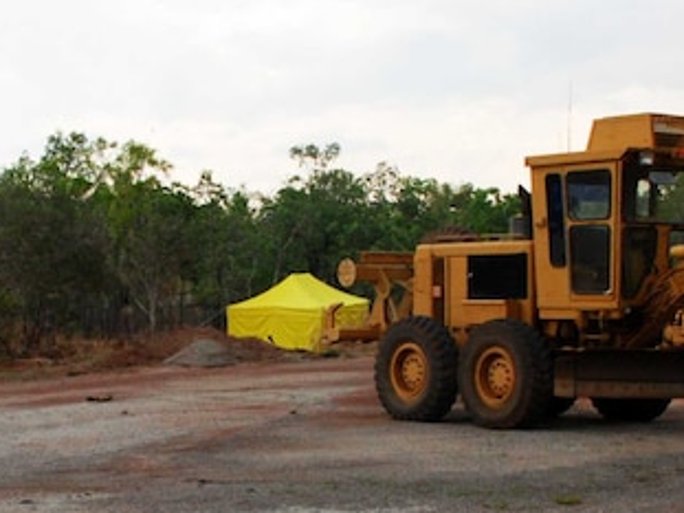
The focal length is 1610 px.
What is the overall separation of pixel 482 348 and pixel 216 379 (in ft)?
41.4

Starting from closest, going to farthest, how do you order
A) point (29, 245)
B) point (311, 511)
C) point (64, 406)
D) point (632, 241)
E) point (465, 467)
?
point (311, 511), point (465, 467), point (632, 241), point (64, 406), point (29, 245)

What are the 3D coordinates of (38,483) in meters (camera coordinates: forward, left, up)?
(14.05, 2.68, -2.00)

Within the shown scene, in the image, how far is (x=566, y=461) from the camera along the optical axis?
1570 cm

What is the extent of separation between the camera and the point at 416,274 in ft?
67.0

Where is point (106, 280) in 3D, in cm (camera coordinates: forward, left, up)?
(4651, 685, -71)

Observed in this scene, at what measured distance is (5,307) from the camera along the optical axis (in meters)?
39.7

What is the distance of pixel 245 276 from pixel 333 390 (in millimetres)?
36090

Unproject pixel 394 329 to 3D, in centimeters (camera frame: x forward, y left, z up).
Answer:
(1987, -64, -89)

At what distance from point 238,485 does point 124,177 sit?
52.7 metres

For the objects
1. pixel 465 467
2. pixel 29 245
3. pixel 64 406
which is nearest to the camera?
pixel 465 467

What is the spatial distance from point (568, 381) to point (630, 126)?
3.02 m

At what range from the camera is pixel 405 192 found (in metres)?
80.0

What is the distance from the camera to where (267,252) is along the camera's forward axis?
62.1 m

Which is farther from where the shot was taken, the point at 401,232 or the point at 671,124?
the point at 401,232

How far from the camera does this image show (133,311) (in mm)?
51566

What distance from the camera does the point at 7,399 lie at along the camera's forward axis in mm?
25398

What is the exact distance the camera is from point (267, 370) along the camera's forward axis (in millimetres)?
34006

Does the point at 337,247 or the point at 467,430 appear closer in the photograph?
the point at 467,430

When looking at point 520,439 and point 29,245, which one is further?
point 29,245

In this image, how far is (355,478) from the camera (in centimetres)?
1428

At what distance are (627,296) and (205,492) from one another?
21.1 ft

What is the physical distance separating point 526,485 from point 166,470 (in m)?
3.40
